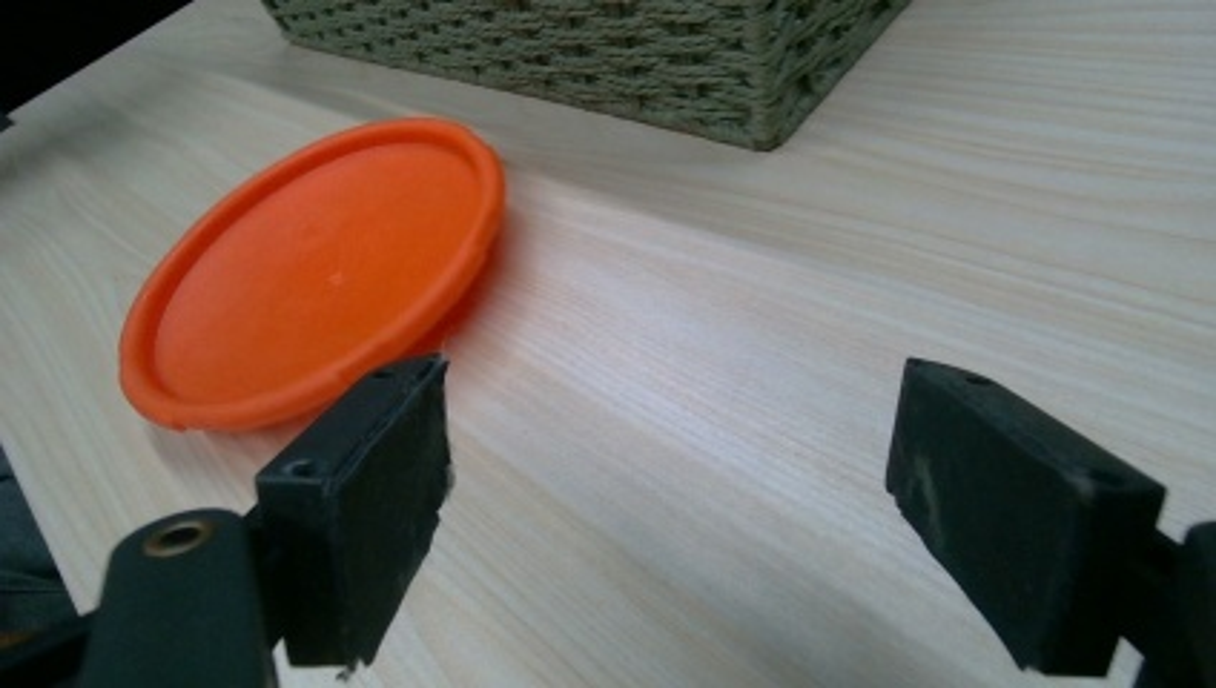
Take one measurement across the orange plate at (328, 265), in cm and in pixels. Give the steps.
Real span ≈ 14.3 cm
Opposite edges: (131, 397), (493, 155)
Span in pixels = √((493 − 131)² + (397 − 155)²) = 435 px
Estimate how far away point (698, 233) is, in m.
0.202
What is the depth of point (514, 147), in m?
0.265
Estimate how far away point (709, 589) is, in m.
0.136
